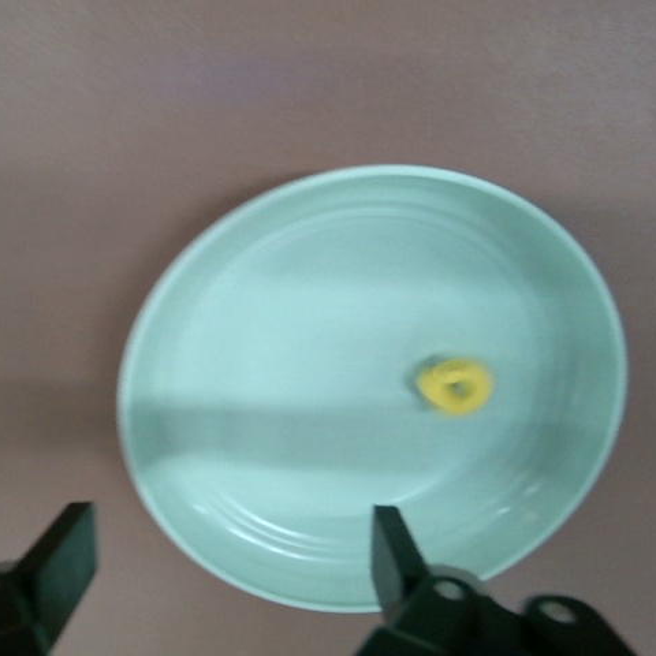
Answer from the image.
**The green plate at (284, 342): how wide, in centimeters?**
19.5 cm.

